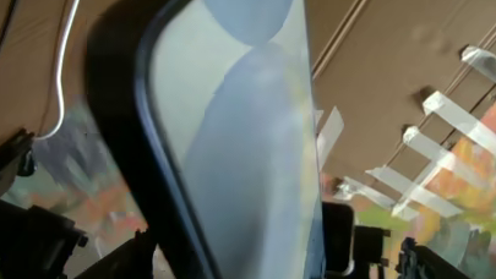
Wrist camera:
Prompt: distance gripper fingertips→the phone at pixel column 200, row 89?
Response: 2.2 inches

